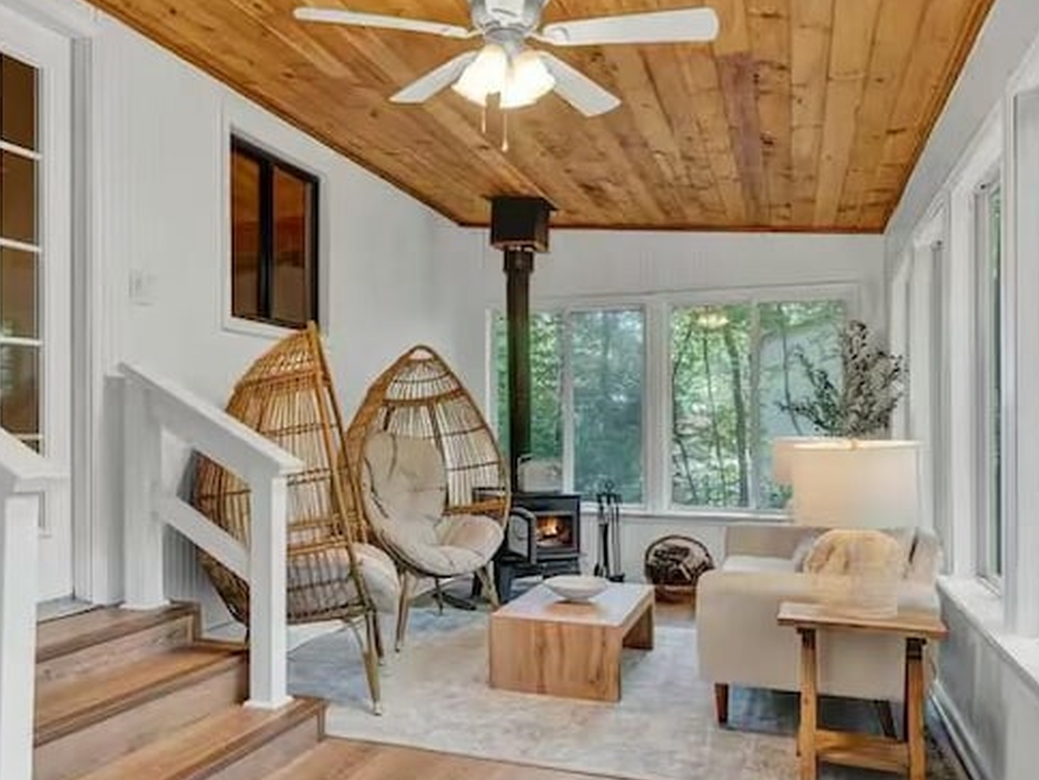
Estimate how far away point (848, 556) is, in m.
3.041
